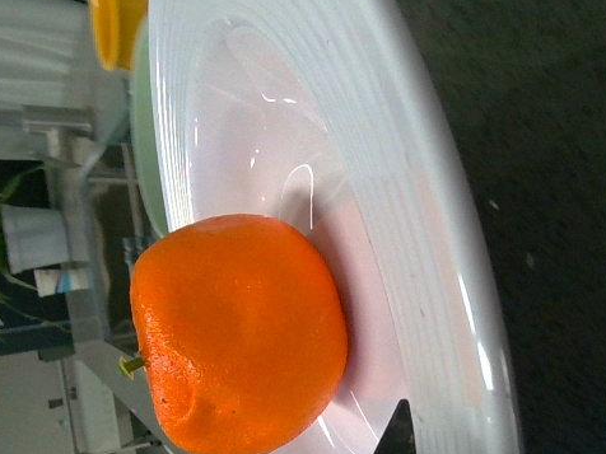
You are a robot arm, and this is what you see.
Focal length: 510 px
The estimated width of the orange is 6 centimeters.
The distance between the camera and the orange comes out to 13 centimeters.
